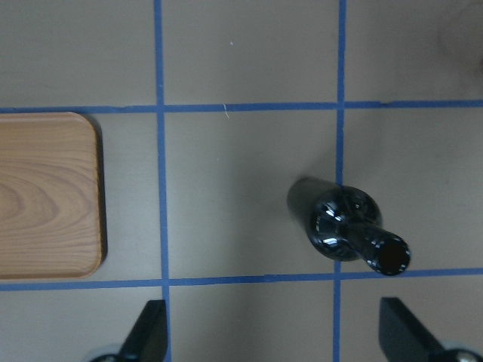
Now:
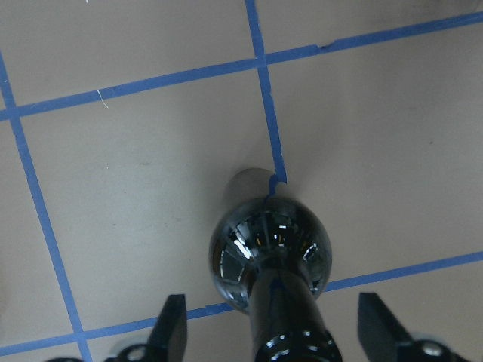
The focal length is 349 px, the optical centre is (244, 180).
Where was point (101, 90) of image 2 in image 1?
[226, 105]
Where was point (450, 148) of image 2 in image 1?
[459, 189]
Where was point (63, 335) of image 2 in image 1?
[153, 279]
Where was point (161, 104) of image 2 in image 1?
[266, 122]
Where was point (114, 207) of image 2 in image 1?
[215, 189]
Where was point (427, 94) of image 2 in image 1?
[449, 149]
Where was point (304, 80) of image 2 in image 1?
[367, 123]
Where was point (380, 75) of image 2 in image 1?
[419, 130]
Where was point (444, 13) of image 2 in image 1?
[468, 96]
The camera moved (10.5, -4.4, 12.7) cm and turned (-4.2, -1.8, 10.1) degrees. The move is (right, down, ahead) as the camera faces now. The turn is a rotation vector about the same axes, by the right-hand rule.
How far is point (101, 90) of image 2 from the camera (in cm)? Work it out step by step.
In image 1: (226, 105)
Lens distortion: small
With the camera's turn undone = (226, 105) rotated by (4.2, 1.8, -10.1) degrees = (221, 82)
Shift in x = 221 - 101 = 120 px
Pixels from centre = 221 - 244 = -23 px
Depth = (focal length * move right - pixels from centre * move ahead) / shift = (349 * 10.5 - (-23) * 12.7) / 120 = (3664.5 - (-292.1)) / 120 = 3956.6 / 120 = 33.0 cm
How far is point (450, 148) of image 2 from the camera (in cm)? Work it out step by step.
In image 1: (459, 189)
Lens distortion: small
With the camera's turn undone = (459, 189) rotated by (4.2, 1.8, -10.1) degrees = (471, 124)
Shift in y = 124 - 148 = -24 px
Pixels from centre = 124 - 180 = -56 px
Depth = (focal length * move down - pixels from centre * move ahead) / shift = (349 * (-4.4) - (-56) * 12.7) / (-24) = (-1535.6 - (-711.2)) / (-24) = -824.4 / (-24) = 34.4 cm
